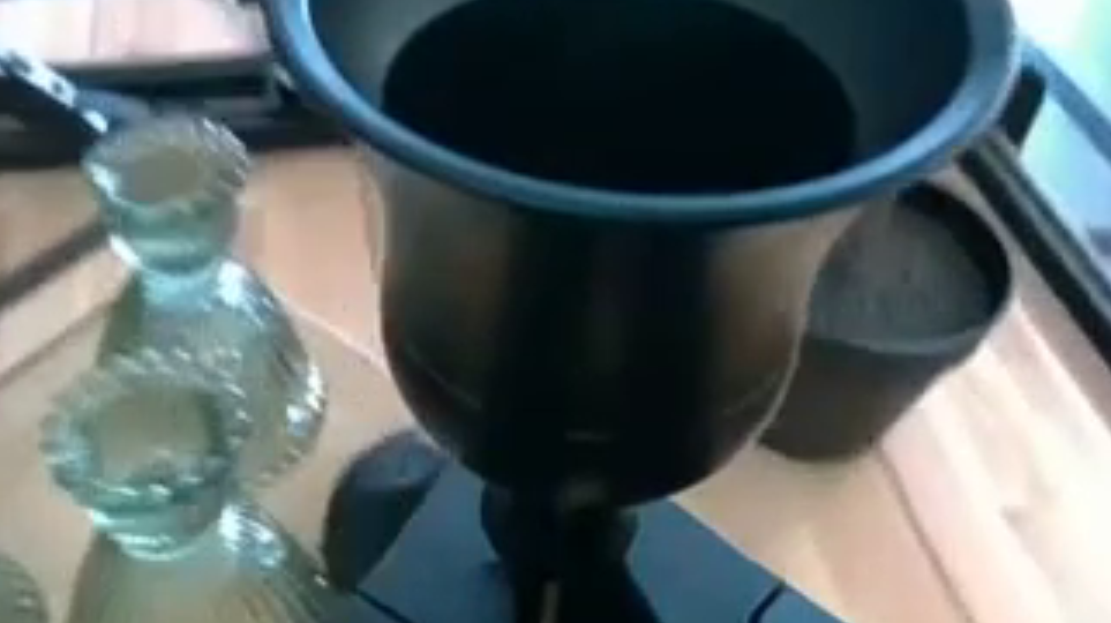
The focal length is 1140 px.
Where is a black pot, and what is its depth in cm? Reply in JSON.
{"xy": [863, 375], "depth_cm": 44.3}
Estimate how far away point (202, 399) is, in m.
0.227
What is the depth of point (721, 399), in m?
0.075
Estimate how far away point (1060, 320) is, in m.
0.580
